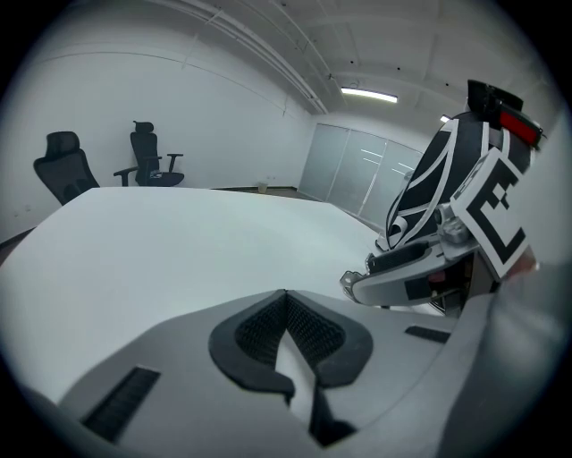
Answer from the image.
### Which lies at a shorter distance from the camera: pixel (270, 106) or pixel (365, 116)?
pixel (270, 106)

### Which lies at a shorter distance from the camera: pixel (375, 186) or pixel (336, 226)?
pixel (336, 226)

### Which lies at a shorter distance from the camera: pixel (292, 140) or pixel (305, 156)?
pixel (292, 140)

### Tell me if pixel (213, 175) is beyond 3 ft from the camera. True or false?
True.

